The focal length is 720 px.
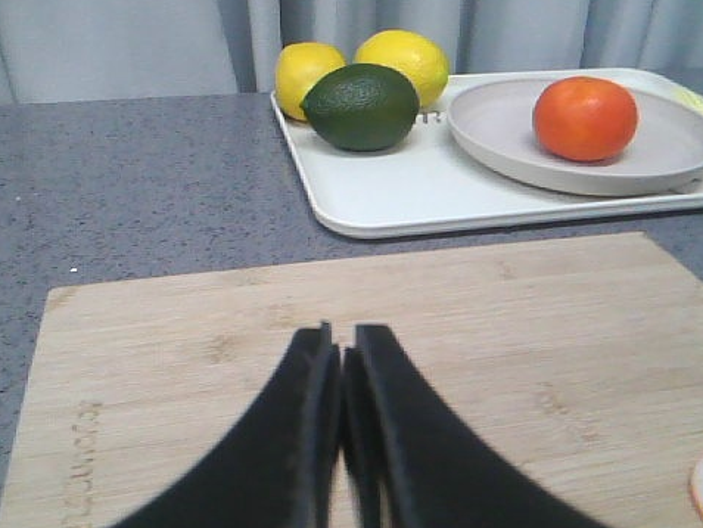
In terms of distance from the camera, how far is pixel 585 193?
480mm

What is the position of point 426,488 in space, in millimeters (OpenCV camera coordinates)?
(7, 22, 74)

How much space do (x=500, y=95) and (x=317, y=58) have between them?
6.52 inches

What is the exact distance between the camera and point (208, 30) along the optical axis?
2.040 ft

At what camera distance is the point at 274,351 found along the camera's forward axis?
32.6 cm

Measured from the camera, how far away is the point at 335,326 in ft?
1.123

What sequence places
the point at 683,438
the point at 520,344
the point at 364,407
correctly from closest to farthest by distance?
the point at 364,407
the point at 683,438
the point at 520,344

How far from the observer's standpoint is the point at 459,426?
0.088 m

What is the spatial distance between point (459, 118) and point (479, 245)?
168mm

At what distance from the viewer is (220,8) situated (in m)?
0.624

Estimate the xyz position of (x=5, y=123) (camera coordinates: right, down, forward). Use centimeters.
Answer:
(-27.9, -11.4, 57.6)

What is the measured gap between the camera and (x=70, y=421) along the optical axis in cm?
28.7

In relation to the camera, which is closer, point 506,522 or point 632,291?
point 506,522

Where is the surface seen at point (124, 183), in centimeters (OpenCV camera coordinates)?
(-15.6, -5.5, 49.4)

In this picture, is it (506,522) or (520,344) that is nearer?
(506,522)

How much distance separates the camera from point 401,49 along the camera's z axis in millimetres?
585

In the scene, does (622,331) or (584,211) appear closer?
(622,331)

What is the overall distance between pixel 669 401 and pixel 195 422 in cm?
19.3

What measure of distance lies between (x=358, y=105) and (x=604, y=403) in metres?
0.278

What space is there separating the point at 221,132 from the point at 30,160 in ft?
0.470

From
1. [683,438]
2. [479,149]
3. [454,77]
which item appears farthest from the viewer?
[454,77]

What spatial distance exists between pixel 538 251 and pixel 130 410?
0.232 m

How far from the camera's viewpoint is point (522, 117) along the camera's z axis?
0.615 metres
